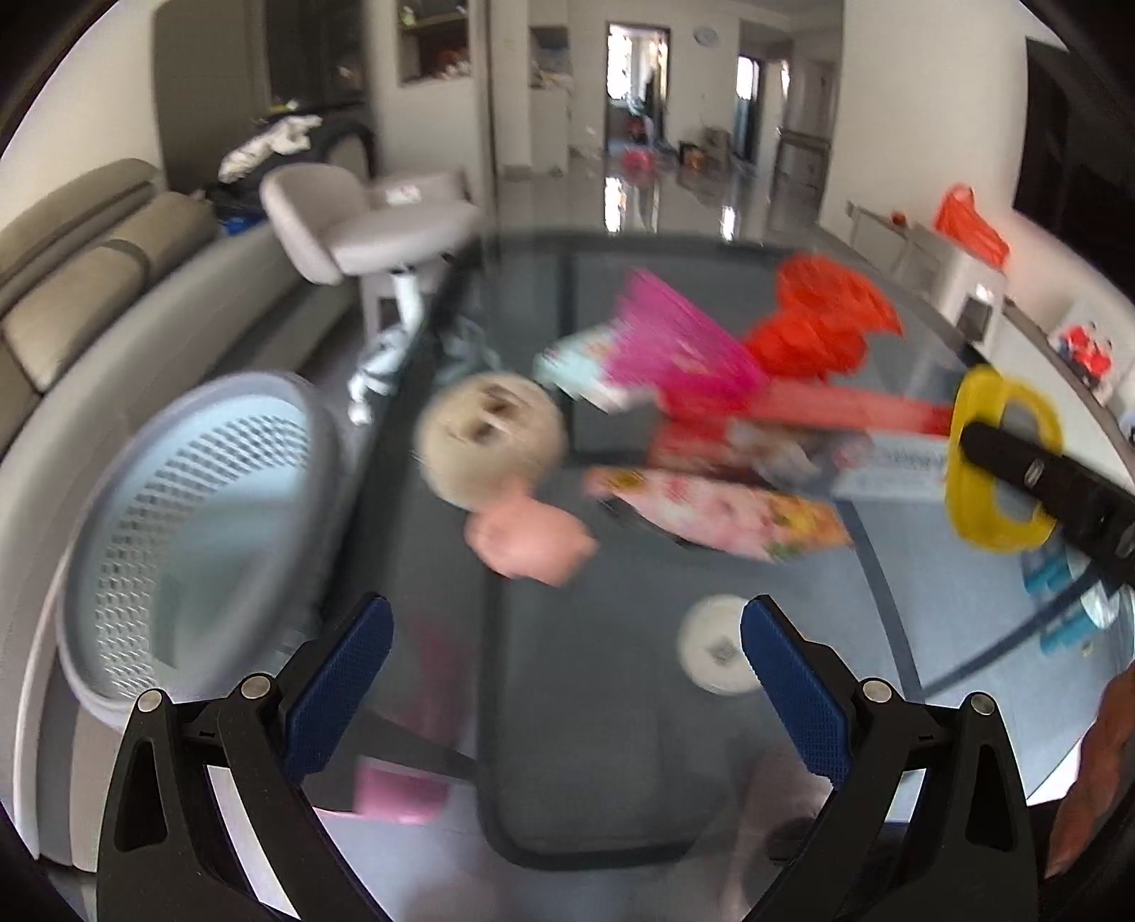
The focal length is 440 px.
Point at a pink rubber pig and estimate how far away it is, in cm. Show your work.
Position in the image: (522, 536)
Edge pixels: (482, 508), (576, 571)
Size in pixels = √((576 − 482)² + (571 − 508)²) = 113 px
Real size ≈ 4.6 cm
Depth = focal length × real size / size in pixels = 440 × 4.6 / 113 = 17.9 cm
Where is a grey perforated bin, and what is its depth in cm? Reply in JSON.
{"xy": [198, 552], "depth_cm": 28.6}
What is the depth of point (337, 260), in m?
0.581
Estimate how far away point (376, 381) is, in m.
0.825
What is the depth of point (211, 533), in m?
0.296
